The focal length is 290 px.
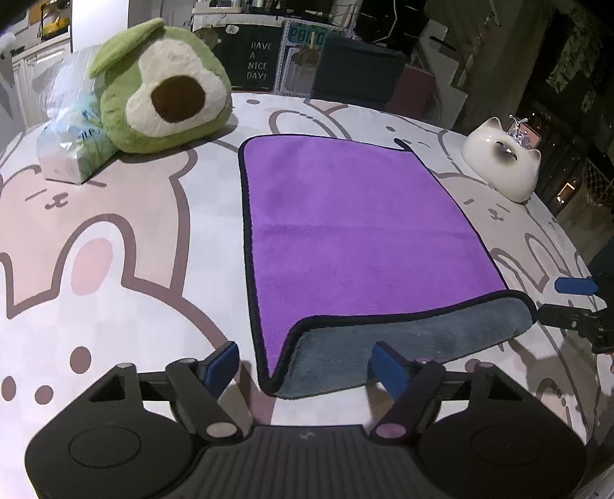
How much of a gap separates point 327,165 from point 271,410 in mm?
282

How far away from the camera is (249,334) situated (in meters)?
0.198

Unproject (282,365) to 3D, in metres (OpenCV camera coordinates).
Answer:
(-0.014, 0.050, 0.163)

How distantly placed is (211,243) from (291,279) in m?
0.077

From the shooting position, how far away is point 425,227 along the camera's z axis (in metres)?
0.307

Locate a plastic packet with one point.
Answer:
[71, 146]

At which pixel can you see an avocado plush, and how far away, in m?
[161, 88], 0.241 m

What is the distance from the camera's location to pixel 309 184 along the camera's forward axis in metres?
0.302

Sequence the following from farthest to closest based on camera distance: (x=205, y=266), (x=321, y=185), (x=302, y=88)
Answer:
(x=302, y=88) > (x=321, y=185) > (x=205, y=266)

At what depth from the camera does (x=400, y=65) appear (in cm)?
92.0

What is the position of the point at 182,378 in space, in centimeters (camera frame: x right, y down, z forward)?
(-4.1, 3.3, 8.6)

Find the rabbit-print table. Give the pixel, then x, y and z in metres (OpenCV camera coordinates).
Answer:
(115,238), at (-0.173, -0.038, 0.218)

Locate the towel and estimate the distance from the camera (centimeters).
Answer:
(353, 227), 27.7 centimeters

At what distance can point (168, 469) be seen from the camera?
0.044m

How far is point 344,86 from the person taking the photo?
3.192 ft

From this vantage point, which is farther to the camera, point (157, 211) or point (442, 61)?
point (442, 61)

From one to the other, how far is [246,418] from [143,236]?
17.7 centimetres

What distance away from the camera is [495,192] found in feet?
1.449

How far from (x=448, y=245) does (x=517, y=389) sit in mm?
257

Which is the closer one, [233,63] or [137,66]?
[137,66]

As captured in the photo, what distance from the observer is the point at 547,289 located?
314 millimetres
